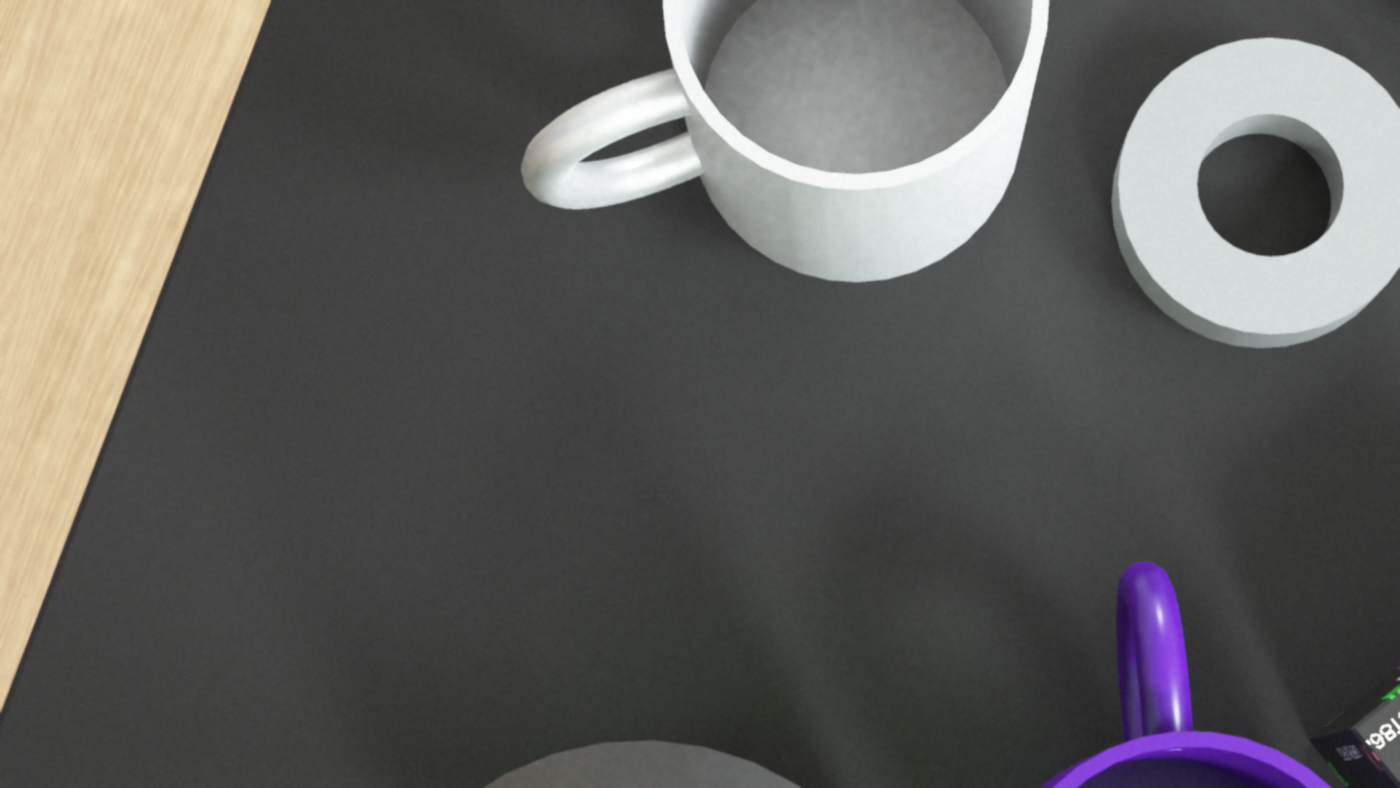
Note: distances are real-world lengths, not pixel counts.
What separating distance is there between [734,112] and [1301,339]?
0.137 meters

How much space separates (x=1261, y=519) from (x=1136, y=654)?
0.081 meters

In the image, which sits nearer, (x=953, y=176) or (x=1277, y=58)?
(x=953, y=176)

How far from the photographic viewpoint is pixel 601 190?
2.267 ft

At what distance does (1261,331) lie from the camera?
0.696 m

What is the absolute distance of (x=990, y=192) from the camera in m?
0.689

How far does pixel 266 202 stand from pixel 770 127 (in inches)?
4.59

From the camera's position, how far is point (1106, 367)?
0.715m

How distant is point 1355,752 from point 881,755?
107 mm

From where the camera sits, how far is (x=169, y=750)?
71.3cm

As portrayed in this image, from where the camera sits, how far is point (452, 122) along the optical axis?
2.397 ft

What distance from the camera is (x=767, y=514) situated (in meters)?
0.714

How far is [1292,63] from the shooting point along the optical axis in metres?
0.704

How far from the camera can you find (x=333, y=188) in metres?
0.730

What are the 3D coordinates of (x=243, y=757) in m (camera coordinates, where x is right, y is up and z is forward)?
(-0.102, -0.081, 0.712)

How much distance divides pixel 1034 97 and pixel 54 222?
2.873 feet

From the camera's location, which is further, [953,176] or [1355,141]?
[1355,141]

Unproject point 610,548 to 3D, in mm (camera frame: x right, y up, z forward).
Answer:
(-20, -35, 715)

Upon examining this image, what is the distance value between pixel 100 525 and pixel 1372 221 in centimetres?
29.1

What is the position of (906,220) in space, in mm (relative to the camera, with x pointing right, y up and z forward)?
(43, 36, 659)
